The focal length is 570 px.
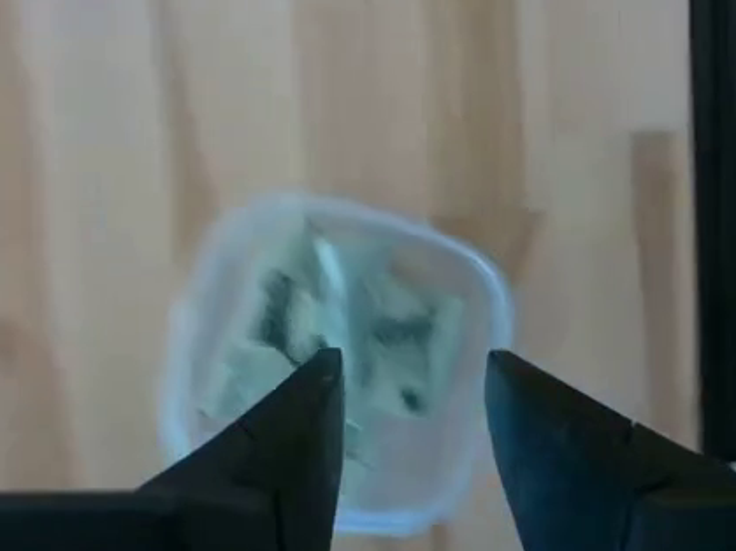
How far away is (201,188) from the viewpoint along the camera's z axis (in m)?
0.198

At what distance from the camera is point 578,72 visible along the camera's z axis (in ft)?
0.677

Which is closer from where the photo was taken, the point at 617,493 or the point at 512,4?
the point at 617,493

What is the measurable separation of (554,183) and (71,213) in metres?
0.172

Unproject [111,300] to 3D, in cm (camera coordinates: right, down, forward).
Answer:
(-9.0, 0.9, 19.8)

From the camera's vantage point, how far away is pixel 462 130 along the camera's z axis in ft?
0.670

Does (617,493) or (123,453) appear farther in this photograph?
(123,453)

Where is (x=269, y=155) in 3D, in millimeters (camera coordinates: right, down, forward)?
(-34, -42, 199)

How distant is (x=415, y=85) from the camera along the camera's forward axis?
0.661 feet

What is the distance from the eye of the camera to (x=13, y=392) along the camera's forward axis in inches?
7.78

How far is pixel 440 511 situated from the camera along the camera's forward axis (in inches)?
8.47

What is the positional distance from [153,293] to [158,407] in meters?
0.041

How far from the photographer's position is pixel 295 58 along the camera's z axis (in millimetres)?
197

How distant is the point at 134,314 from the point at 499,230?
0.440 ft

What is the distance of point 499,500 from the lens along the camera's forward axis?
218 mm

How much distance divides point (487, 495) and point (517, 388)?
0.147 metres

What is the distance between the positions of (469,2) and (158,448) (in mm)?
194

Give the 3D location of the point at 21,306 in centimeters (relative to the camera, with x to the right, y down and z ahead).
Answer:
(-12.0, 1.1, 19.6)

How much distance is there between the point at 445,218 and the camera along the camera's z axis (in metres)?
0.206

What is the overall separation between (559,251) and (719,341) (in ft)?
0.243

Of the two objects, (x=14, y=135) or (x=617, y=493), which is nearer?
(x=617, y=493)
